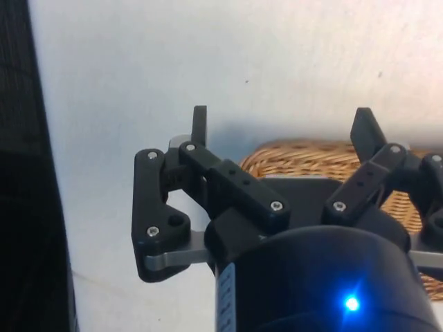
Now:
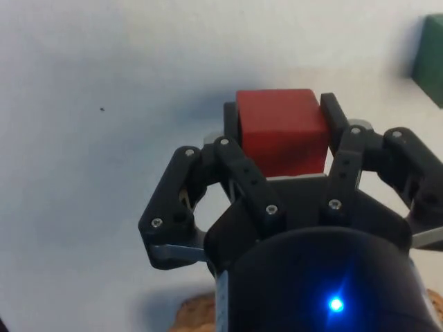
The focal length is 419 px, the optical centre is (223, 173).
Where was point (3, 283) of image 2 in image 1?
[70, 63]
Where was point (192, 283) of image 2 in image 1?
[279, 120]
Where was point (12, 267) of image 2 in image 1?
[89, 40]
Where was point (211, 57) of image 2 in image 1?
out of view
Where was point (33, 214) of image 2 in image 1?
out of view
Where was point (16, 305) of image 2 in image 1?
[74, 100]
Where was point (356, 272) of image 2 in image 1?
on the gripper
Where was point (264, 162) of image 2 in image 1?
out of view
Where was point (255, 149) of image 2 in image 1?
out of view
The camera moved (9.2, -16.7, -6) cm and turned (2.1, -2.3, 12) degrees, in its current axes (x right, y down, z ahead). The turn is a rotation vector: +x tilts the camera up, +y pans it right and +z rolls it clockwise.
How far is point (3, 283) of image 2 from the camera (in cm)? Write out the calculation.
Same point in image 1: (70, 63)
Lens distortion: small
Corrected for the turn = (70, 63) rotated by (-2.1, 2.3, -12) degrees = (72, 112)
Parallax in y = 112 - 283 = -171 px
Pixels from centre = 112 - 173 = -61 px
Depth = (focal length * move down - pixels from centre * move ahead) / parallax = (419 * (-16.7) - (-61) * (-6)) / (-171) = (-6997.3 - 366) / (-171) = -7363.3 / (-171) = 43.1 cm
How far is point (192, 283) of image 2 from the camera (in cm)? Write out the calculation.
Same point in image 1: (279, 120)
Lens distortion: small
Corrected for the turn = (279, 120) rotated by (-2.1, 2.3, -12) degrees = (285, 123)
Parallax in y = 123 - 283 = -160 px
Pixels from centre = 123 - 173 = -50 px
Depth = (focal length * move down - pixels from centre * move ahead) / parallax = (419 * (-16.7) - (-50) * (-6)) / (-160) = (-6997.3 - 300) / (-160) = -7297.3 / (-160) = 45.6 cm
